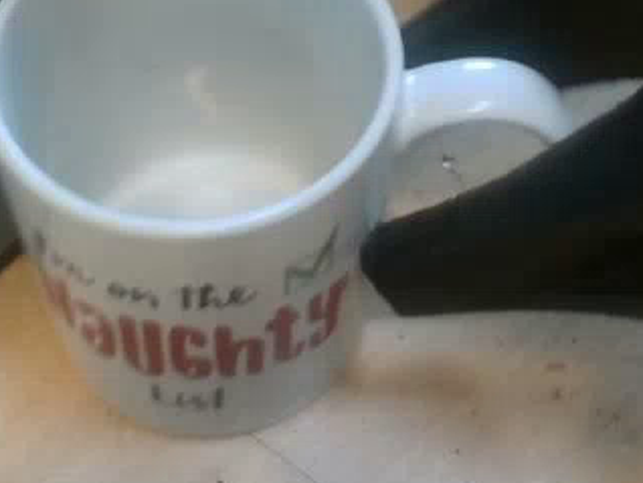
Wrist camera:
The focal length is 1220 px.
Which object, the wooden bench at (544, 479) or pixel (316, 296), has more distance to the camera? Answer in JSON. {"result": "wooden bench at (544, 479)"}
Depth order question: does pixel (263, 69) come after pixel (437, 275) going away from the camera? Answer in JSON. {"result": true}
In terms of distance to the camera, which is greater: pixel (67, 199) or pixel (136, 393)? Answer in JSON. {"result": "pixel (136, 393)"}
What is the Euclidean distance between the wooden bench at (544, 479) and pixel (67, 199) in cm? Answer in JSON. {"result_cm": 13.5}
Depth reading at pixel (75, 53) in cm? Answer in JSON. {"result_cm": 26.3}
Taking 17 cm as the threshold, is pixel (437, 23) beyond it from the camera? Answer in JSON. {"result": true}
